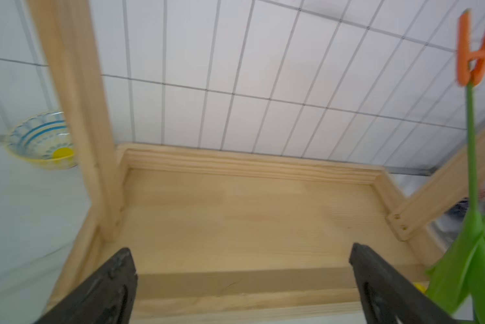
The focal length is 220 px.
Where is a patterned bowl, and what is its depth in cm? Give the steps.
Location: (38, 141)
Opposite edges: (31, 117), (45, 168)
Span in the image = √((45 - 31)² + (168 - 117)²) = 53 px
True span ≈ 7.7 cm
Distance from the camera = focal length · true span / span in the image = 220 · 7.7 / 53 = 32.0 cm
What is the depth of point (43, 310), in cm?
22.7
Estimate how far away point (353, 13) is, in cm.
36.0
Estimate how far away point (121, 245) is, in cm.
29.3
